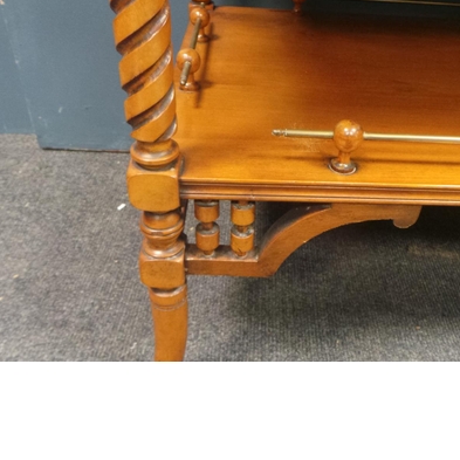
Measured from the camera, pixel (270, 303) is 82.1 centimeters away.
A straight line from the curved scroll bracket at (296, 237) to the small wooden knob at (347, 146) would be 9.0 centimeters long.
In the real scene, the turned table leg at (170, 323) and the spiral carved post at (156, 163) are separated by 16.1 centimeters, point to point.
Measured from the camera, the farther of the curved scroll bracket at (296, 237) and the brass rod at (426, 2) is the brass rod.
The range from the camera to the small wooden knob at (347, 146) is 59.2 centimeters.
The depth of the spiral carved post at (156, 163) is 57.6 centimeters.
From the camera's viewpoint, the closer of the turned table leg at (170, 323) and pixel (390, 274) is the turned table leg at (170, 323).
